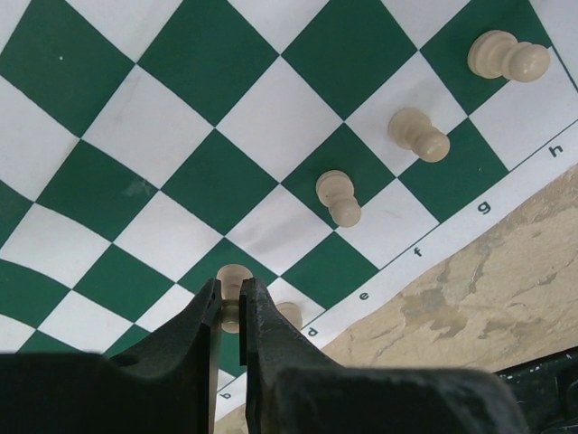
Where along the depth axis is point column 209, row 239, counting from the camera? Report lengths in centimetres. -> 18.0 cm
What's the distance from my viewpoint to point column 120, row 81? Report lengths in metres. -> 0.138 m
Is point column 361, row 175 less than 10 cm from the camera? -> no
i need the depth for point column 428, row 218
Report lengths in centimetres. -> 19.0 cm
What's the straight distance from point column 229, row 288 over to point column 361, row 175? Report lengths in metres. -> 0.075 m
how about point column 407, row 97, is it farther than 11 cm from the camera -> yes
